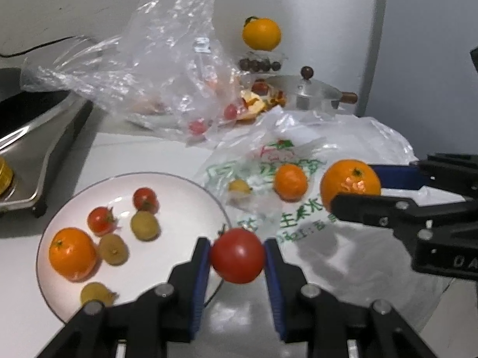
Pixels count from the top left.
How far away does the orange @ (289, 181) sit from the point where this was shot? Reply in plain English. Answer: The scene depth at the orange @ (289, 181) is 257 millimetres.
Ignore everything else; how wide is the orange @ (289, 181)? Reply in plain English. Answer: In reality, the orange @ (289, 181) is 39 millimetres wide.
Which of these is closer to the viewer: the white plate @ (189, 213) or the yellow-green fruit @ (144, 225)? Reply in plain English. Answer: Comparing how far the white plate @ (189, 213) and the yellow-green fruit @ (144, 225) are from the camera, the nearer is the yellow-green fruit.
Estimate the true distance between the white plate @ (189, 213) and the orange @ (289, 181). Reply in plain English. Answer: Going straight from the white plate @ (189, 213) to the orange @ (289, 181) covers 112 millimetres.
